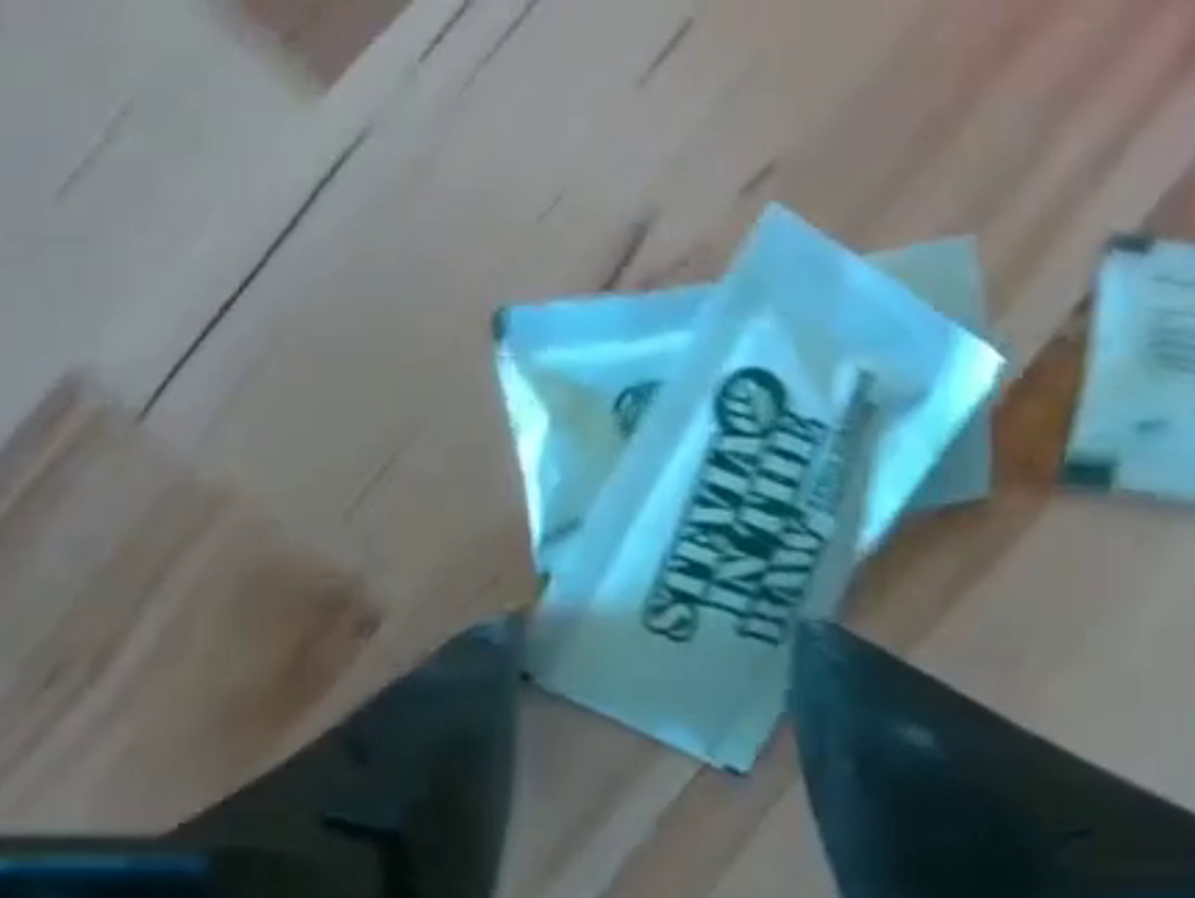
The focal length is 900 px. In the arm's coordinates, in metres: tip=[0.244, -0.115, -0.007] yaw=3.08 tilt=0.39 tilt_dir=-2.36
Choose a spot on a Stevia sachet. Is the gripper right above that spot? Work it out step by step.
Stevia sachet: at (760, 515)
Going straight down, the gripper lands at: (662, 662)
Gap right in the image ≈ 0.012 m
Gap up in the image ≈ 0.019 m
Image right, in the arm's axes = (cos(yaw), sin(yaw)) = (cos(3.08), sin(3.08)) = (-0.998, 0.062)
Image up, in the arm's axes = (-sin(yaw), cos(yaw)) = (-0.062, -0.998)
Move = gap right × image right + gap up × image up = 0.012 × (-0.998, 0.062) + 0.019 × (-0.062, -0.998) = (-0.013, -0.018) m
Goal = tip + move = (0.244, -0.115) + (-0.013, -0.018) = (0.231, -0.133) m
Distance to move = √((-0.013)² + (-0.018)²) = 0.022 m
Lined up (within 0.02 m)? 0.022 ≥ 0.02, so no
